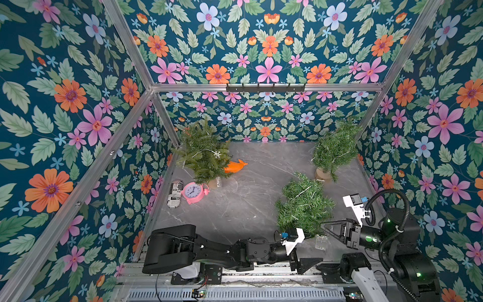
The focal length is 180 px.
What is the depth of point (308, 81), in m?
0.95
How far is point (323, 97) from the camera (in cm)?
101.7
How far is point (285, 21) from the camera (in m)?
0.73
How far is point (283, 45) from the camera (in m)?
0.81
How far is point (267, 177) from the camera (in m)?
1.06
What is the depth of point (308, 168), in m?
1.08
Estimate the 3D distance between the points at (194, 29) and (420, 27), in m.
0.91
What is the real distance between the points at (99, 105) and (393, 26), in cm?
119.0
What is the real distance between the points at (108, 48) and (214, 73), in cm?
41.0
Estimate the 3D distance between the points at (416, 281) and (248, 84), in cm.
94.4
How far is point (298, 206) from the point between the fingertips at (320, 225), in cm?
9.0
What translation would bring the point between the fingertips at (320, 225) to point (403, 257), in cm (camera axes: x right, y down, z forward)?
15.2, 3.2, -12.3
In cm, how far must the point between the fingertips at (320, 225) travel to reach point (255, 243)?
20.7
